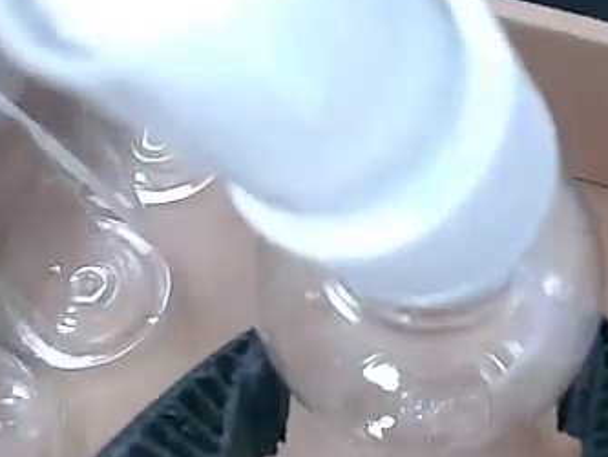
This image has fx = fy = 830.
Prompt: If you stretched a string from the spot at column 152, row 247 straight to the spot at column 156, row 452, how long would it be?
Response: 10.5 cm

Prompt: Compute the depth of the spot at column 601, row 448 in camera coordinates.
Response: 9.8 cm

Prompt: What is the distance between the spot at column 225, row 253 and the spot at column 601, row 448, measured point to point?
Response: 11.9 cm

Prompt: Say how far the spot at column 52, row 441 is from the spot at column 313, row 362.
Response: 9.6 cm

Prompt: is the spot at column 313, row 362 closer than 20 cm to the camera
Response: yes

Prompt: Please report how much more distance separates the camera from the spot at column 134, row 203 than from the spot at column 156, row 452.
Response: 10.6 cm

